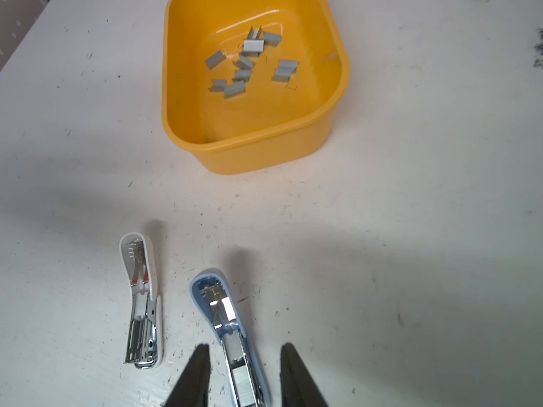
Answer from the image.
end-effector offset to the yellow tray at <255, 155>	Right 1.3 centimeters / up 3.3 centimeters / forward 15.7 centimeters.
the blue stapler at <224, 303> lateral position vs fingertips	Left 1.3 centimeters.
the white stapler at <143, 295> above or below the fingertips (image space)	Above.
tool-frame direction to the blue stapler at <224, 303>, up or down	Down.
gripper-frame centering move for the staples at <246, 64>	Right 0.6 centimeters / up 10.7 centimeters.
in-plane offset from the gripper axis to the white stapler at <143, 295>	Left 8.9 centimeters / down 7.4 centimeters.
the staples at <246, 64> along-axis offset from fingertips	29.1 centimeters.
